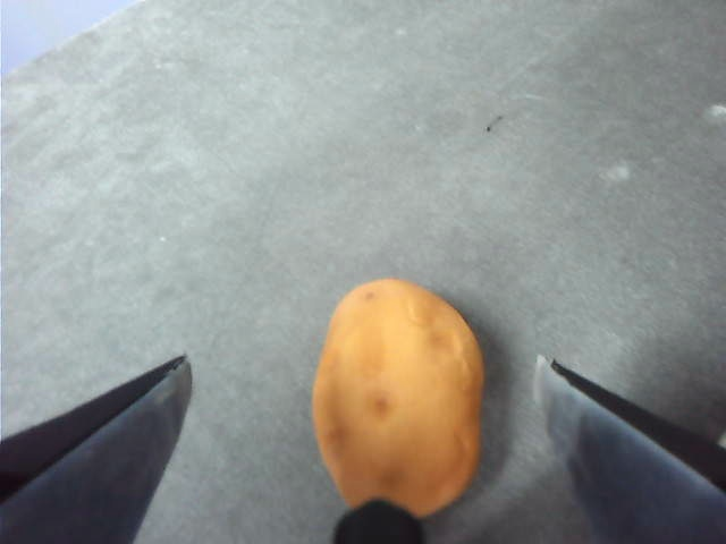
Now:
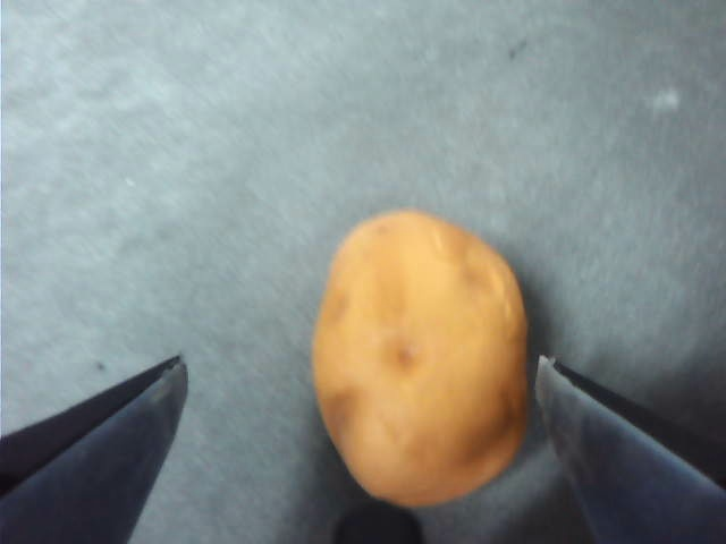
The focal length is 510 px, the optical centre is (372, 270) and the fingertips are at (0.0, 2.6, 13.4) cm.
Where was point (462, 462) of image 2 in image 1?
[423, 490]
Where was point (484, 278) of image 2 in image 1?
[447, 340]
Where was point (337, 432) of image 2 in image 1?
[330, 463]
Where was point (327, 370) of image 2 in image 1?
[323, 411]
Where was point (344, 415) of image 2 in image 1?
[335, 450]
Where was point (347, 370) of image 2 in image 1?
[338, 413]
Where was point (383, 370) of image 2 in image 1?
[365, 415]
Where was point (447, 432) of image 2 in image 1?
[412, 466]
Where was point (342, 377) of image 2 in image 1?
[334, 419]
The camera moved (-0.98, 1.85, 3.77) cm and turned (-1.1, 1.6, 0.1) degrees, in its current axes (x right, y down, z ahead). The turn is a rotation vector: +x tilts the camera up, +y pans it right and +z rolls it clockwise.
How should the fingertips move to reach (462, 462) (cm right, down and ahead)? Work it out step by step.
Same point in image 1: (423, 490)
Lens distortion: small
Corrected for the turn = (423, 490) rotated by (1.1, -1.6, -0.1) degrees = (409, 478)
Shift in x = 409 − 462 = -53 px
Pixels from centre = 409 − 372 = 37 px
Depth = (focal length × move right − pixels from centre × move ahead) ÷ shift = (510 × (-0.98) − 37 × 3.77) ÷ (-53) = (-499.8 − 139.49) ÷ (-53) = -639.29 ÷ (-53) = 12.1 cm
Right of the camera = (x − centre x) × depth ÷ focal length = (462 − 372) × 12.1 ÷ 510 = 2.1 cm
Down from the camera = (y − centre y) × depth ÷ focal length = (462 − 270) × 12.1 ÷ 510 = 4.6 cm
From the fingertips = (right, down, depth) − fingertips = (2.1, 4.6, 12.1) − (0.0, 2.6, 13.4) = (2.1, 2.0, -1.3) cm
Between the fingers? maybe
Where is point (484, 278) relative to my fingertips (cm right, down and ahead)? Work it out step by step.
Same point in image 1: (447, 340)
Lens distortion: small
Corrected for the turn = (447, 340) rotated by (1.1, -1.6, -0.1) degrees = (432, 330)
Shift in x = 432 − 484 = -52 px
Pixels from centre = 432 − 372 = 60 px
Depth = (focal length × move right − pixels from centre × move ahead) ÷ shift = (510 × (-0.98) − 60 × 3.77) ÷ (-52) = (-499.8 − 226.2) ÷ (-52) = -726 ÷ (-52) = 14.0 cm
Right of the camera = (x − centre x) × depth ÷ focal length = (484 − 372) × 14.0 ÷ 510 = 3.1 cm
Down from the camera = (y − centre y) × depth ÷ focal length = (278 − 270) × 14.0 ÷ 510 = 0.2 cm
From the fingertips = (right, down, depth) − fingertips = (3.1, 0.2, 14.0) − (0.0, 2.6, 13.4) = (3.1, -2.4, 0.6) cm
Between the fingers? no
